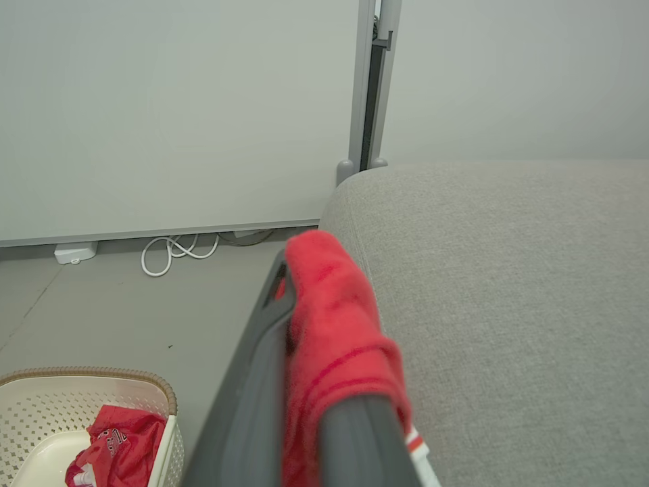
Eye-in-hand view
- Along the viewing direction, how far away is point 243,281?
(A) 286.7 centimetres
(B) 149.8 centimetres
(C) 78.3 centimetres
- C
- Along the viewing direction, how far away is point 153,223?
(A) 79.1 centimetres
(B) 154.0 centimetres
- A
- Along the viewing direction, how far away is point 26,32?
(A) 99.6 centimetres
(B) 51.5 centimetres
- B
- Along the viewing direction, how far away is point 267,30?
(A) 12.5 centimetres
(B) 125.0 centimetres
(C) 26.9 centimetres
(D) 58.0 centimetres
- D
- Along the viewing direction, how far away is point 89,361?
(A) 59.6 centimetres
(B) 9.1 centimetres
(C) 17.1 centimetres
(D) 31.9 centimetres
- A
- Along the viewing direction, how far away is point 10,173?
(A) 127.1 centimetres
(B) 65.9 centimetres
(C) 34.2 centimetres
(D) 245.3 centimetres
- B
